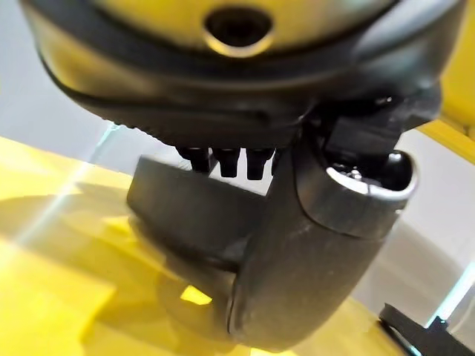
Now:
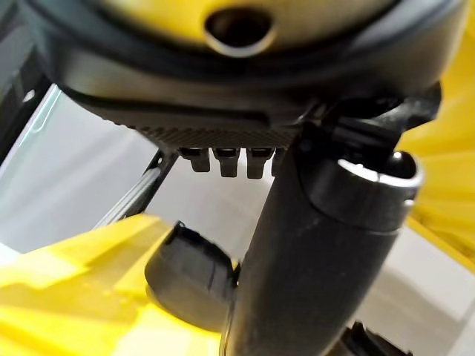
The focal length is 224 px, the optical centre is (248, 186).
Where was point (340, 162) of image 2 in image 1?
moved
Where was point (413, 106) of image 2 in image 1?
on the gripper
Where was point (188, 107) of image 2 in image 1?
on the gripper
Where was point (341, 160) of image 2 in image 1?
moved
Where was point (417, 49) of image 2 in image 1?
on the gripper
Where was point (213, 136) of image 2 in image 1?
on the gripper
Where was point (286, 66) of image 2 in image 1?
on the gripper
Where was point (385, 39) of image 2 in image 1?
on the gripper
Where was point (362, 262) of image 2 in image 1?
on the gripper
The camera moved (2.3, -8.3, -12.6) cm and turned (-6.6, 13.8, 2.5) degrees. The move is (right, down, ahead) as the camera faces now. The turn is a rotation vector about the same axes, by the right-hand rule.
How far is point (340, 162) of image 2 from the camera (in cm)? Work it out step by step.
In image 1: it moved, so can't triangulate
Depth ≈ 5.4 cm
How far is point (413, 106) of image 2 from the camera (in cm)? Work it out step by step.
In image 1: it moves with the camera, so can't triangulate
Depth ≈ 5.3 cm
